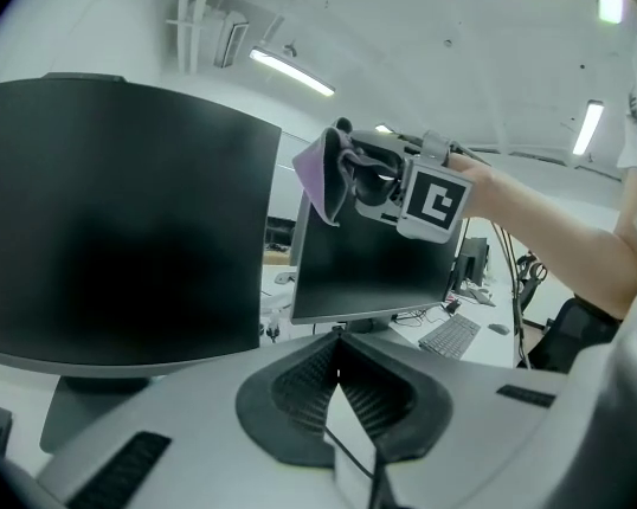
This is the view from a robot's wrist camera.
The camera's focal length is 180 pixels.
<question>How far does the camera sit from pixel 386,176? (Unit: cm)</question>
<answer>20.7 cm</answer>
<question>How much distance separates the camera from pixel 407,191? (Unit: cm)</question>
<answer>14.7 cm</answer>
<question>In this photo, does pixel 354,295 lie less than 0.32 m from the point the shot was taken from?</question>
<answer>Nope</answer>
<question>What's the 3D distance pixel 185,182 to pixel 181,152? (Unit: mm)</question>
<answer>34 mm</answer>
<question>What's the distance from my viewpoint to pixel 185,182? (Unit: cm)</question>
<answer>16.1 cm</answer>
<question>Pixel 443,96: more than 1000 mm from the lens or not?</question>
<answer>Yep</answer>
